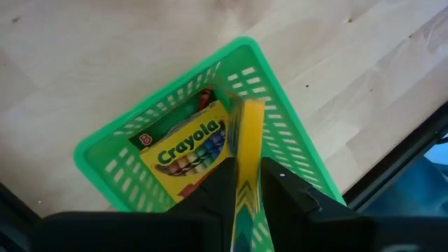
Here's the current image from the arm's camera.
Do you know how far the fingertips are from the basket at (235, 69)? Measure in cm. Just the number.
6.6

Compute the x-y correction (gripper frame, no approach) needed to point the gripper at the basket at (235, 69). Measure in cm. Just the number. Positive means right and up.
[-0.4, 4.1]

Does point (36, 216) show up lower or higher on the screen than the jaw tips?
lower

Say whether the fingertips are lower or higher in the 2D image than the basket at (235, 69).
lower

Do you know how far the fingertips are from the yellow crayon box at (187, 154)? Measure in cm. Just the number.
6.9

